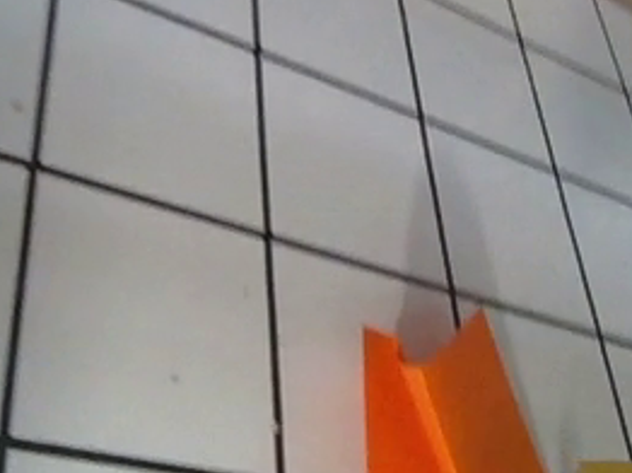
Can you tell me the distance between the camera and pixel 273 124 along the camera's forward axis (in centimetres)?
41.9

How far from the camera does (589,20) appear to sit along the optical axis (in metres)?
0.67

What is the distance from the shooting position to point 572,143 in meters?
0.57

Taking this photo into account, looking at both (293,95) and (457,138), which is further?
(457,138)

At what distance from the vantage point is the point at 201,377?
33.5 cm

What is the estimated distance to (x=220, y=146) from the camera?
0.39 metres

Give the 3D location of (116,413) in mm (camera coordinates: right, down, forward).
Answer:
(-64, 57, 309)

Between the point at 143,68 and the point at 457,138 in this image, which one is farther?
the point at 457,138

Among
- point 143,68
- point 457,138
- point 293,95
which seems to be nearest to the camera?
point 143,68

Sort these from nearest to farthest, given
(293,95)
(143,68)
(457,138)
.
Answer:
(143,68)
(293,95)
(457,138)

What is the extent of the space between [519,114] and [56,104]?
0.29 meters

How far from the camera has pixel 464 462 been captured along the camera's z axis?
363mm

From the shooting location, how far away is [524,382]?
1.442 feet

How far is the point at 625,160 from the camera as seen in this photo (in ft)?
1.96

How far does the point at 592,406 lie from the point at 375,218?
0.451 feet

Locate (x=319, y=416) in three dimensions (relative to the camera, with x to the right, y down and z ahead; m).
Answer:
(0.001, 0.065, 0.359)

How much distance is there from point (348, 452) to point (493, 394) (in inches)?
2.82

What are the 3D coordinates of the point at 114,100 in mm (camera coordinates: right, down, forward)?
(-80, -54, 370)

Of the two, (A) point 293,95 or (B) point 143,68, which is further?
(A) point 293,95

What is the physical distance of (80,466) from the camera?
293 millimetres

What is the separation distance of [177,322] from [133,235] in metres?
0.04

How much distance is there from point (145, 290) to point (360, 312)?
99 mm

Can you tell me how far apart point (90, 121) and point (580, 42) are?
15.71 inches
